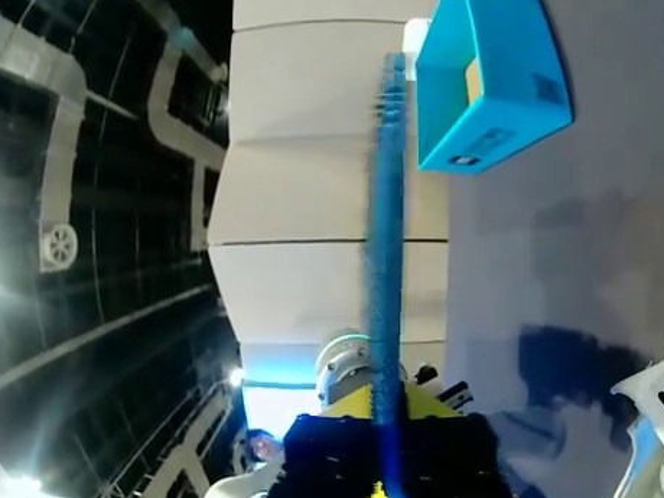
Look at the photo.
Pixel 210,446 and pixel 440,201: which is further from the camera? Tell me briefly.
Pixel 210,446 lies farther out.
Find the distance between pixel 440,201 and pixel 210,446. (Unit: m) Roughly is fine. Tell me briefly.
approx 7.0 m
Pixel 306,277 is how far from pixel 432,81 (m)? Roughly is fine. Tell me briefly.
Estimated: 1.3 m.
Checking: how far is pixel 240,282 from my camera right now (m)? Roughly is fine. Tell me briefly.
1.8 m, roughly.
What's the distance from my viewpoint to pixel 306,277 (m)? Roughly is fine. Tell me briefly.
Maybe 1.7 m.
What's the camera depth reading for pixel 267,136 (m)? Roughly is fine. Tell me briefly.
1.9 m, roughly.
Estimate the distance that separates pixel 240,282 and pixel 267,136. (Unit: m) Roughly is fine. Tell me briefly.
0.9 m
How far from the camera would you say pixel 432,81 is (m)? Roughly is fine. Tell me briefly.
It's 0.6 m away.
